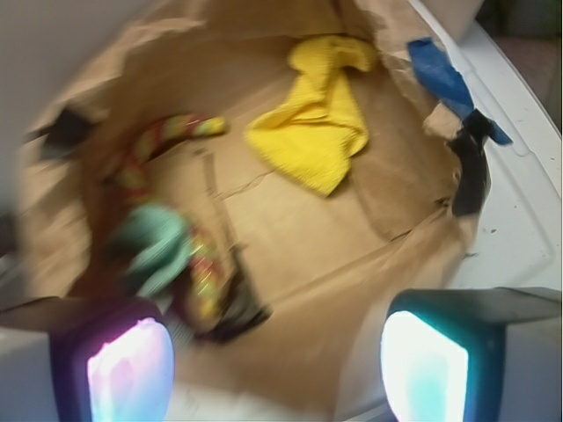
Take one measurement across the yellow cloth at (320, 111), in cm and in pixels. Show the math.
True size ≈ 10.7 cm
Edges: (285, 174), (361, 41)
Size in pixels = √((361 − 285)² + (174 − 41)²) = 153 px
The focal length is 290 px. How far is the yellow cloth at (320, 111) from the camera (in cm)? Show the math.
Distance = focal length × true size / size in pixels = 290 × 10.7 / 153 = 20.3 cm
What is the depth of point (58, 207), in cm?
15.0
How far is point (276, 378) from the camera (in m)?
0.207
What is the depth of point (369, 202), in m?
0.216
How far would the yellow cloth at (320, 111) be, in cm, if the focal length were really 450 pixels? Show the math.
Distance = focal length × true size / size in pixels = 450 × 10.7 / 153 = 31.5 cm
